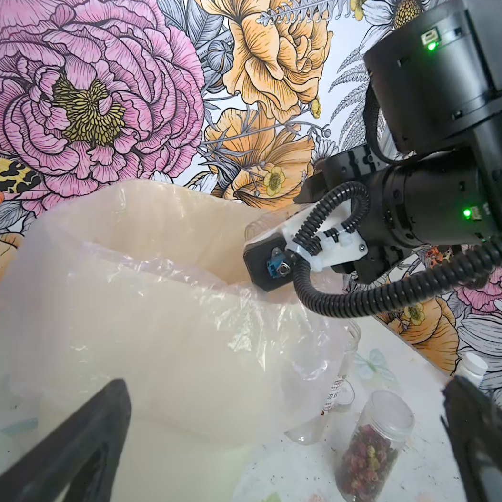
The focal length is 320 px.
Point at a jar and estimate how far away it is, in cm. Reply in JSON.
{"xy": [385, 423], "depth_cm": 36.5}
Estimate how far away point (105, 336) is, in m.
0.200
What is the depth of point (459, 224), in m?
0.191
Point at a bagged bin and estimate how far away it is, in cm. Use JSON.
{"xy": [128, 296], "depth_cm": 19.8}
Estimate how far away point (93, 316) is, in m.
0.197
